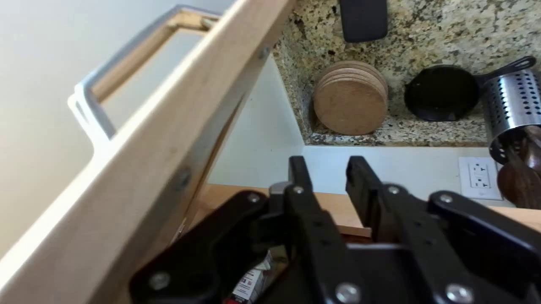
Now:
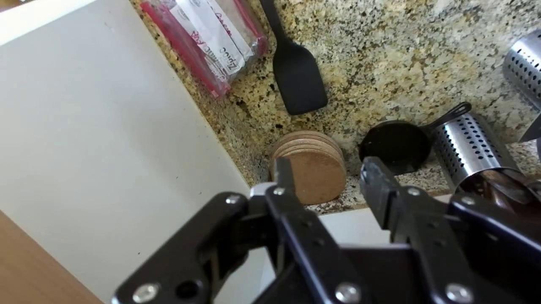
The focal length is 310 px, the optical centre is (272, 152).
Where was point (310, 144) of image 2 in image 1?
[359, 75]
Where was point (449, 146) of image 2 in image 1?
[499, 98]
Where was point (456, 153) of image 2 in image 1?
[504, 106]
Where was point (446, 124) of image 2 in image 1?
[502, 77]
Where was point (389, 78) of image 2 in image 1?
[457, 18]
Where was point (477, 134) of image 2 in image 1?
[533, 91]
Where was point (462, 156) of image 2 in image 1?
[509, 110]
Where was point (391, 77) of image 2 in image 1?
[459, 17]
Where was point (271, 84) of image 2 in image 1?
[333, 6]
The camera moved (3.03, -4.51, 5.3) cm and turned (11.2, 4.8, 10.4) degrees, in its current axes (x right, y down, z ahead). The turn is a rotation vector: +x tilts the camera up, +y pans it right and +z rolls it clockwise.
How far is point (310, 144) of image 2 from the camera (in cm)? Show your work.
Match in image 1: (359, 75)
Lens distortion: small
Corrected for the turn = (359, 75) rotated by (-11.2, -4.8, -10.4) degrees = (320, 126)
Shift in y = 126 - 144 = -18 px
Pixels from centre = 126 - 152 = -26 px
Depth = (focal length * move down - pixels from centre * move ahead) / shift = (310 * (-4.51) - (-26) * 5.3) / (-18) = (-1398.1 - (-137.8)) / (-18) = -1260.3 / (-18) = 70.0 cm
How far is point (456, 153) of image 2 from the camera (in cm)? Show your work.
Match in image 1: (504, 106)
Lens distortion: small
Corrected for the turn = (504, 106) rotated by (-11.2, -4.8, -10.4) degrees = (456, 132)
Shift in y = 132 - 153 = -21 px
Pixels from centre = 132 - 152 = -20 px
Depth = (focal length * move down - pixels from centre * move ahead) / shift = (310 * (-4.51) - (-20) * 5.3) / (-21) = (-1398.1 - (-106)) / (-21) = -1292.1 / (-21) = 61.5 cm
